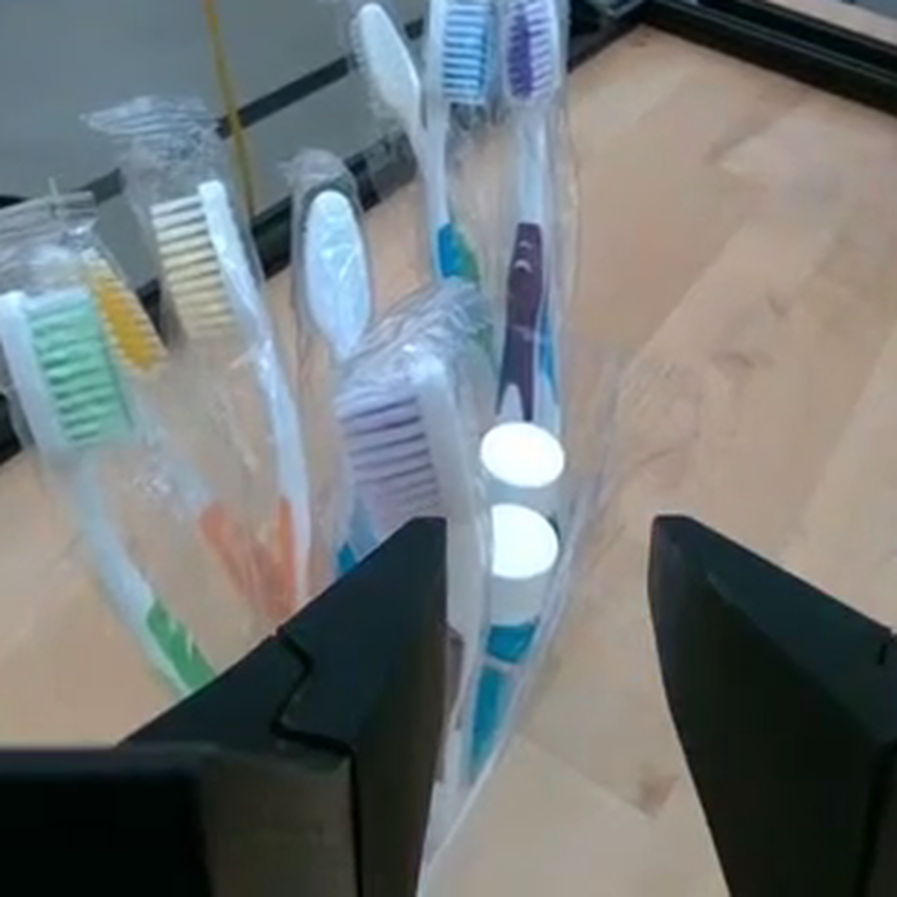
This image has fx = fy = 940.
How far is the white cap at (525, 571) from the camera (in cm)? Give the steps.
Actual size ≈ 2.7 cm
Edges: (525, 509), (525, 622)
Size in the image = 622 − 509 = 113 px
Distance = focal length × actual size ÷ size in the image = 940 × 2.7 ÷ 113 = 22.5 cm
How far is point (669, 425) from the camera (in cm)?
39.6
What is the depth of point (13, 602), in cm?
30.1
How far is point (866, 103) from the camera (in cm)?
64.1
